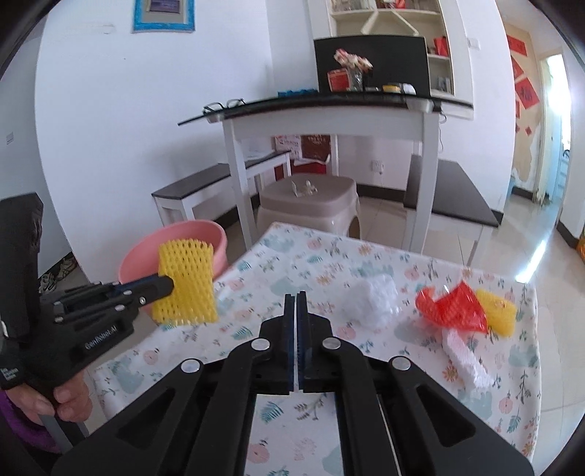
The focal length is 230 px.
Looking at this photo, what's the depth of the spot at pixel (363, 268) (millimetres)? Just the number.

335

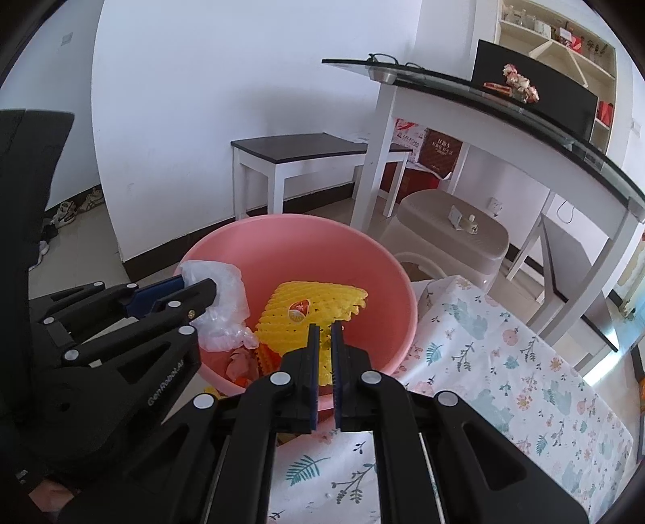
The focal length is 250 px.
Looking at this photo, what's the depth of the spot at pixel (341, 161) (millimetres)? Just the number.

881

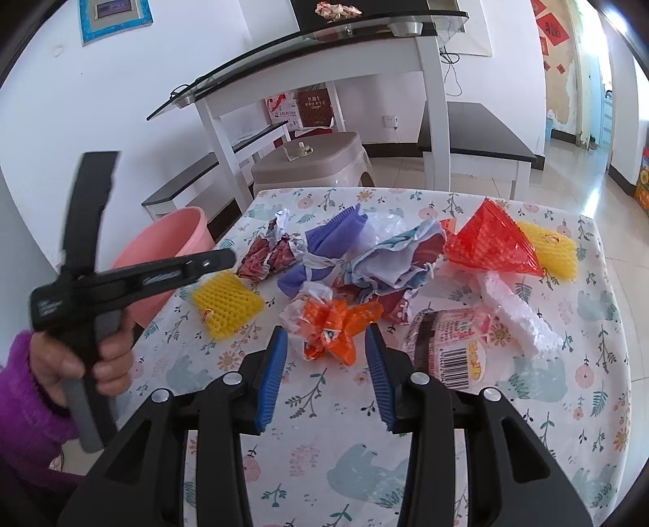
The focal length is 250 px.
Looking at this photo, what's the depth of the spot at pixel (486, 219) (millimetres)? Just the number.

152

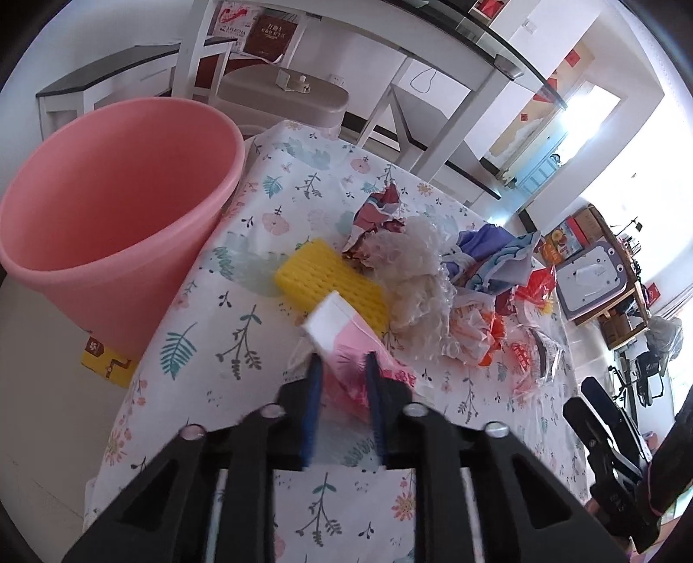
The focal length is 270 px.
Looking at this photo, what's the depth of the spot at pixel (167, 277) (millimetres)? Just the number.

137

